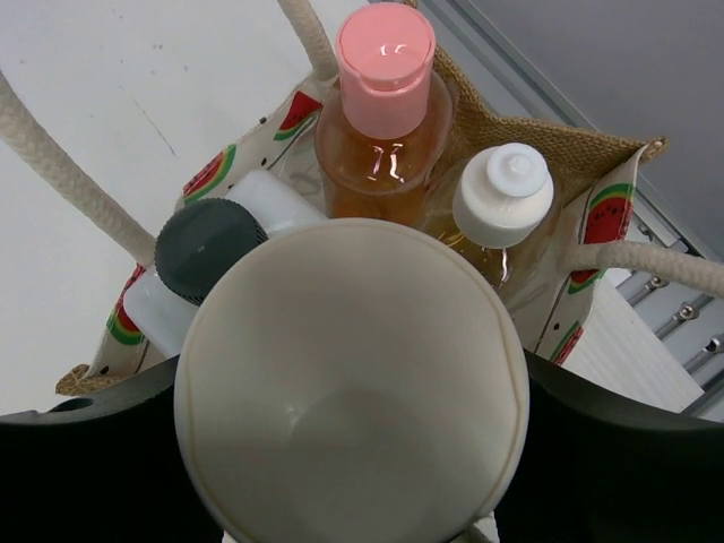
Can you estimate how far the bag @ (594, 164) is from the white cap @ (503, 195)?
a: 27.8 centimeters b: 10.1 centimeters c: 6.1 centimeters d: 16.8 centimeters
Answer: c: 6.1 centimeters
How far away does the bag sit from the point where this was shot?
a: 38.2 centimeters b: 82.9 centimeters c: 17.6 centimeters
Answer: c: 17.6 centimeters
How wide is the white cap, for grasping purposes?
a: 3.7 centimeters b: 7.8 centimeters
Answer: a: 3.7 centimeters
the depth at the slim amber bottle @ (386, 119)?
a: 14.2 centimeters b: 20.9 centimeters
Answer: a: 14.2 centimeters
